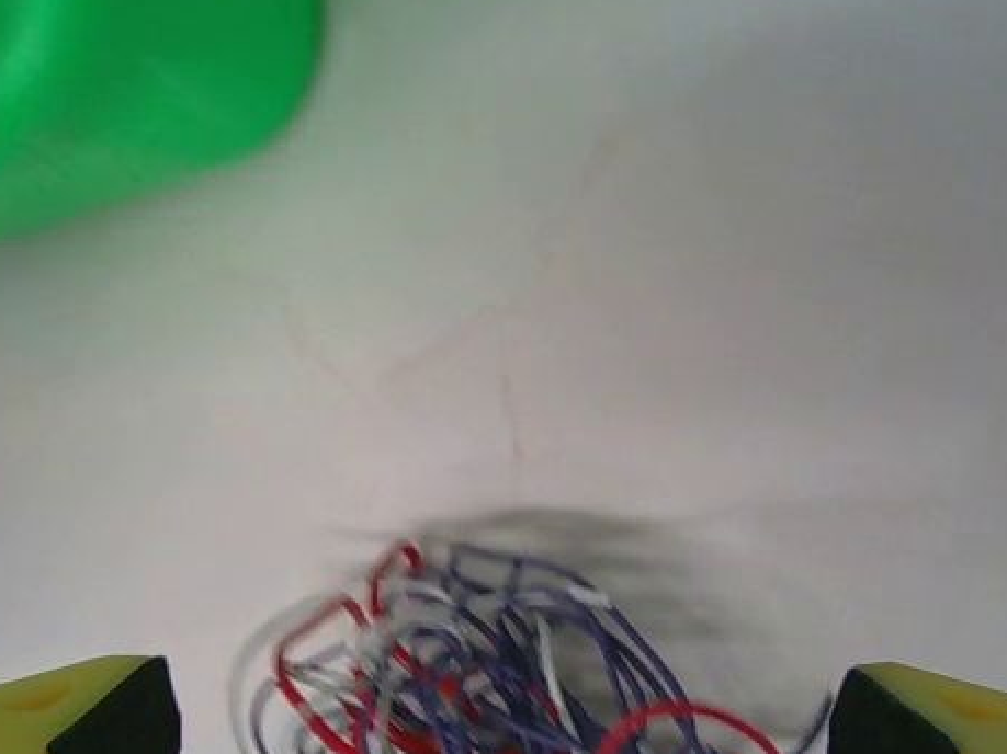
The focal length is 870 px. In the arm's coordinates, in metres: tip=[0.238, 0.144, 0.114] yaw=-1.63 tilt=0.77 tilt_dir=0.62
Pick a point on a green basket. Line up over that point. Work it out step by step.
Green basket: at (36, 42)
Where the gripper would land: (751, 600)
Error right in the image ≈ -0.102 m
Error up in the image ≈ 0.104 m
Image right, in the arm's axes = (cos(yaw), sin(yaw)) = (cos(-1.63), sin(-1.63)) = (-0.059, -0.998)
Image up, in the arm's axes = (-sin(yaw), cos(yaw)) = (0.998, -0.059)
Move = error right × image right + error up × image up = -0.102 × (-0.059, -0.998) + 0.104 × (0.998, -0.059) = (0.110, 0.096) m
Goal = tip + move = (0.238, 0.144) + (0.110, 0.096) = (0.348, 0.240) m
Length of the move = √(0.110² + 0.096²) = 0.146 m
Already lined up (within 0.02 m)? 0.146 ≥ 0.02, so no
